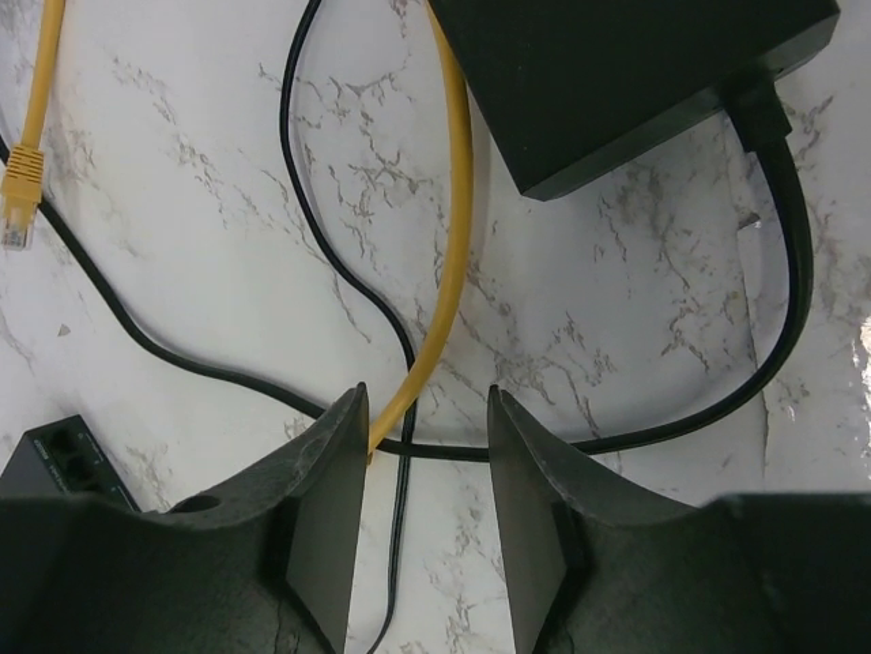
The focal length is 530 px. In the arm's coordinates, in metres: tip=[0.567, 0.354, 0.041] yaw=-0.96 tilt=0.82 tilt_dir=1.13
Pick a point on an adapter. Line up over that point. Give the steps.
Adapter: at (581, 85)
Where the gripper would land: (455, 385)
Gap right in the picture ≈ 0.044 m
Gap up in the picture ≈ 0.074 m
Picture right, in the arm's axes = (cos(yaw), sin(yaw)) = (cos(-0.96), sin(-0.96)) = (0.574, -0.819)
Picture up, in the arm's axes = (-sin(yaw), cos(yaw)) = (0.819, 0.574)
Move = gap right * picture right + gap up * picture up = 0.044 * (0.574, -0.819) + 0.074 * (0.819, 0.574) = (0.086, 0.006) m
Target = tip + move = (0.567, 0.354) + (0.086, 0.006) = (0.653, 0.360) m
Distance to move = sqrt(0.086^2 + 0.006^2) = 0.086 m
Lined up to begin with (within 0.02 m)? 0.086 >= 0.02, so no
